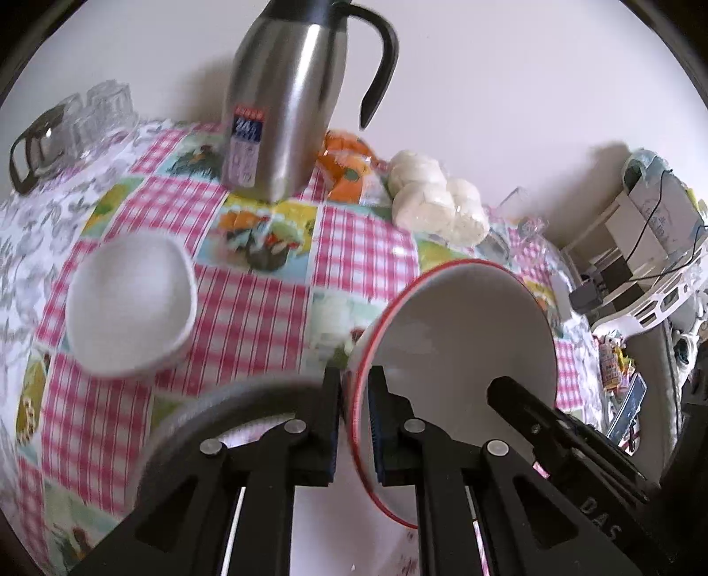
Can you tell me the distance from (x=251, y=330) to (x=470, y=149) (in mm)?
488

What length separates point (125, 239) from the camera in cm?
15.2

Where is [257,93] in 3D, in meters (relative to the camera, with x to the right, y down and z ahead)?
(-0.088, -0.195, 0.184)

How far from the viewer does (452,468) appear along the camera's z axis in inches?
2.27

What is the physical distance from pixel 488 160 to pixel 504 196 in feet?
0.357

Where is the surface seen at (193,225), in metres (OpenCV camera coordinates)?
(-0.171, -0.084, 0.245)

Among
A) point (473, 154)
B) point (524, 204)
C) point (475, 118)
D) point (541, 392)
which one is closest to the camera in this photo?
point (541, 392)

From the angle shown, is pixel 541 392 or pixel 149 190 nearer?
pixel 541 392

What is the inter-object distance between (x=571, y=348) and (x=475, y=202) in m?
0.340

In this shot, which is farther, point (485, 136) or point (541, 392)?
point (485, 136)

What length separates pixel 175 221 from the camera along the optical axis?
0.782 feet

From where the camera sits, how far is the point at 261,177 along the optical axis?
10.42 inches

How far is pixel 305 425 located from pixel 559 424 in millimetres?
100

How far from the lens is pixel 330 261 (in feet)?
0.933

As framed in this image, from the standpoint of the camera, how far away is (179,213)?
9.66 inches

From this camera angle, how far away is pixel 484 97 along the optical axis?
1.074ft

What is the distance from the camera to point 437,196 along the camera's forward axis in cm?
30.3

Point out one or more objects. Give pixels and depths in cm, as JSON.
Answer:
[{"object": "white bowl", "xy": [131, 306], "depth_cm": 18.3}]
